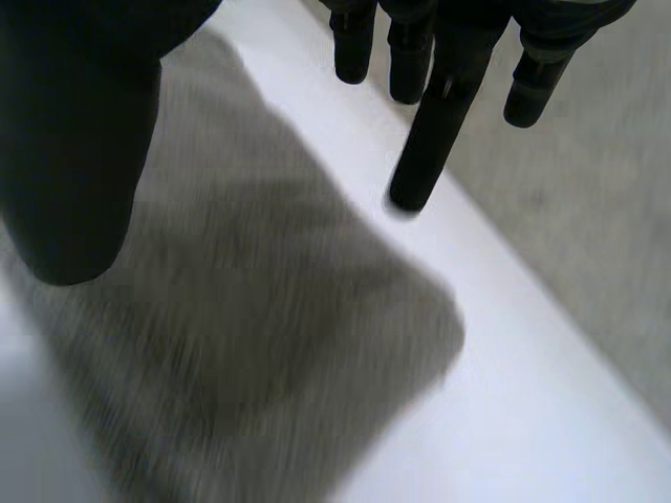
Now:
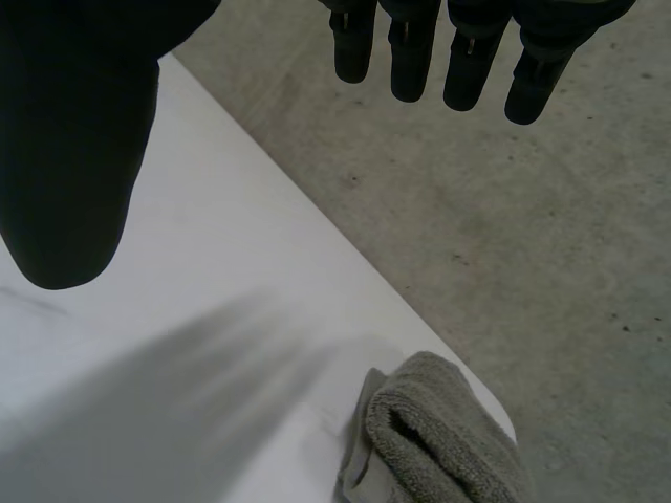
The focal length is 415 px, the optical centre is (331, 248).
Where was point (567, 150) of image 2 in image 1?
out of view
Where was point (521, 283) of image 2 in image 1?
out of view
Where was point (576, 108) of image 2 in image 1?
out of view
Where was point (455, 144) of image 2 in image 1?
out of view
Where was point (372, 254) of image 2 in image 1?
[555, 282]
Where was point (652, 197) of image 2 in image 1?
out of view
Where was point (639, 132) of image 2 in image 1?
out of view
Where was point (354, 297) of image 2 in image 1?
[548, 340]
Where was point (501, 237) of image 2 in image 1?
out of view
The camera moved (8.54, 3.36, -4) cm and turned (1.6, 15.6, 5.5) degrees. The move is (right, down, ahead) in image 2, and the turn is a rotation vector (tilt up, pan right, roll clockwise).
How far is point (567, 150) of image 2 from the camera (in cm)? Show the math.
In image 1: out of view, so can't triangulate
Estimated depth ~ 56.7 cm
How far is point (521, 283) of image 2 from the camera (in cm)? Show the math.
In image 1: out of view, so can't triangulate
Estimated depth ~ 61.2 cm
